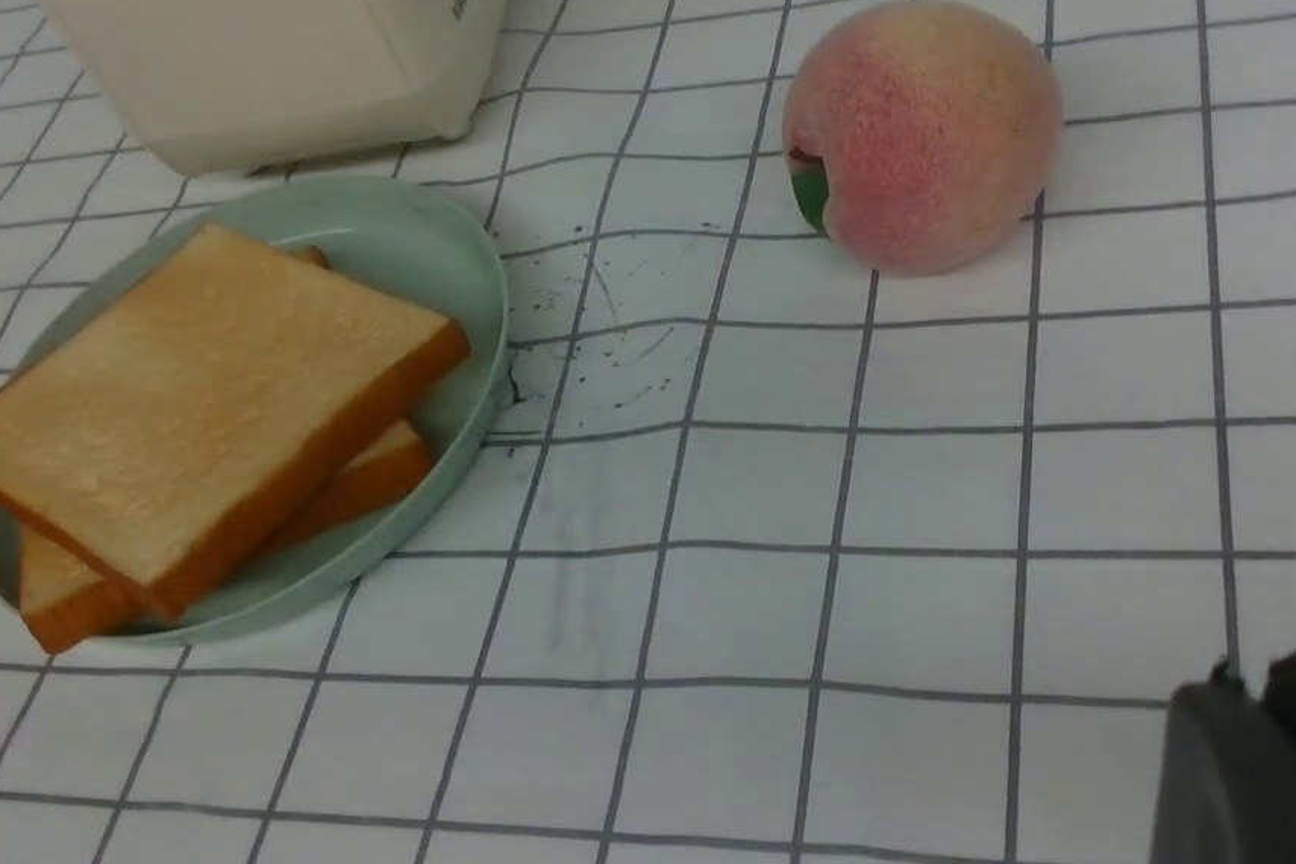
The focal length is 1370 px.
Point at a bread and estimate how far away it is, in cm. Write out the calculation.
Position in the image: (193, 399)
Edge pixels: (50, 537), (339, 274)
Apparent size = √((339 - 50)² + (537 - 274)²) = 391 px
Real size ≈ 11.5 cm
Depth = focal length · real size / apparent size = 1370 · 11.5 / 391 = 40.3 cm
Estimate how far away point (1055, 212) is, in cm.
41.7
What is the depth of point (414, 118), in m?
0.491
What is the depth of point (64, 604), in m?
0.381
